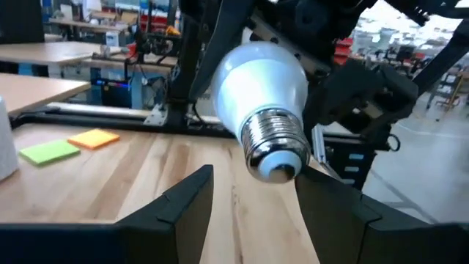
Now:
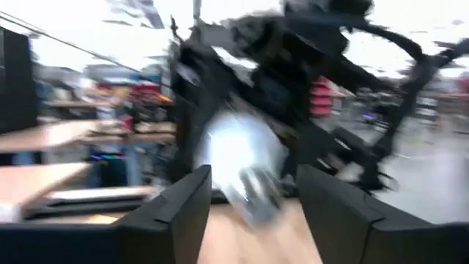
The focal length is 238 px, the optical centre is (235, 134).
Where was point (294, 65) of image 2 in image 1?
moved
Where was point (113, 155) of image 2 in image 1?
[116, 83]
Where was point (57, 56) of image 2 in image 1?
out of view
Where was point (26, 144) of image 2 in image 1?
[25, 55]
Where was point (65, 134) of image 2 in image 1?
[67, 52]
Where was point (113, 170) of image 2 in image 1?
[114, 96]
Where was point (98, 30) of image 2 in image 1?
out of view
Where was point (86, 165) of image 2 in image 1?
[86, 83]
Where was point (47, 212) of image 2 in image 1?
[43, 118]
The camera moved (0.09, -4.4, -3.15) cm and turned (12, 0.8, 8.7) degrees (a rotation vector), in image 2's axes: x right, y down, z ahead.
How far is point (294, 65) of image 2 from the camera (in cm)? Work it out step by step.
In image 1: it moved, so can't triangulate
Depth ≈ 20.6 cm
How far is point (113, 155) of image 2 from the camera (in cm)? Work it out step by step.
In image 1: (116, 83)
Lens distortion: small
Without the rotation = (116, 83) rotated by (-12, -0.8, -8.7) degrees = (111, 152)
Shift in y = 152 - 155 = -3 px, too small to triangulate
Depth ≈ 228.0 cm
